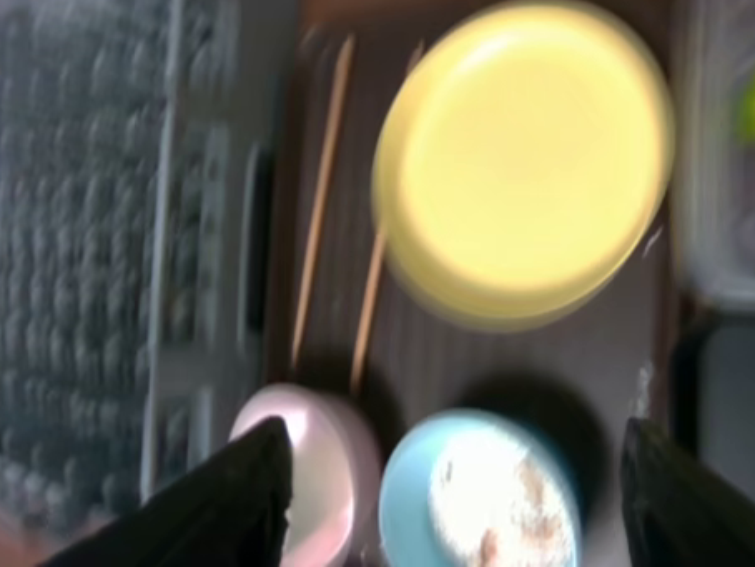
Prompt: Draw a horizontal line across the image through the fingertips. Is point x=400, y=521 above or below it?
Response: below

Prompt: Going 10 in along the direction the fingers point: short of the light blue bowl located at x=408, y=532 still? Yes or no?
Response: no

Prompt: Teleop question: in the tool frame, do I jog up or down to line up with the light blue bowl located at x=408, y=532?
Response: down

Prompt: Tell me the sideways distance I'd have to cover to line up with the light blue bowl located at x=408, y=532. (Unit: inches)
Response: 1.0 in left

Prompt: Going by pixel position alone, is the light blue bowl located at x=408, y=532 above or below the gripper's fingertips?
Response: below

